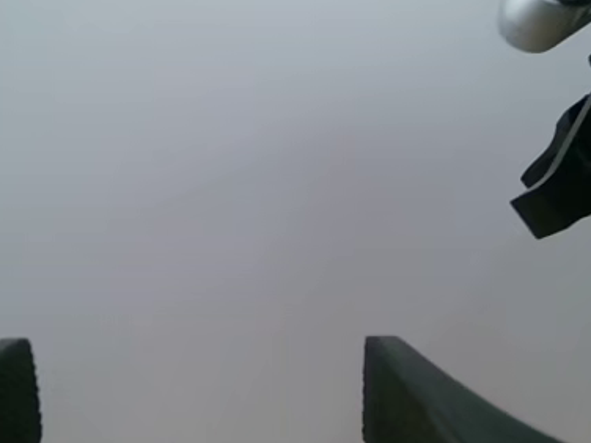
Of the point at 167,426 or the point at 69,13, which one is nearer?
the point at 69,13

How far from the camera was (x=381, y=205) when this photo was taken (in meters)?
0.564

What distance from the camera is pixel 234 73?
0.535 m

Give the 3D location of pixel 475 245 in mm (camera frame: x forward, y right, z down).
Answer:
(578, 167, 23)

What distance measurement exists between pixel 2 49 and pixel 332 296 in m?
0.365

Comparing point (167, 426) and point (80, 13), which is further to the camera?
point (167, 426)

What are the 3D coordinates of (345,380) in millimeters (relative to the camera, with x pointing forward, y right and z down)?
(586, 46, 151)

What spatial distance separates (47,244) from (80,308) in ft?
0.216

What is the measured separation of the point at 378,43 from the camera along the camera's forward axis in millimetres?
545

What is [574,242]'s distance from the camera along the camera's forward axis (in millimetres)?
587

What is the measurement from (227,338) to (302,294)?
8.1cm

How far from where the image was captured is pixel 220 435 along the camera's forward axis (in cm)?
58.3

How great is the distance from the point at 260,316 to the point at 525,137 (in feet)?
0.966

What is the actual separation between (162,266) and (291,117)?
178mm

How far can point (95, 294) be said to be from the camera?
55.0cm

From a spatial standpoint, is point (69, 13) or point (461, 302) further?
point (461, 302)

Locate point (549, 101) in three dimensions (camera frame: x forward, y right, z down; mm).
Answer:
(566, 231, -110)

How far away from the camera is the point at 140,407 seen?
57.2 centimetres

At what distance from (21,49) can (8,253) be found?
0.592ft

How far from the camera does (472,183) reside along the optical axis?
570 millimetres

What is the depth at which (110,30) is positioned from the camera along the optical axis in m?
0.517
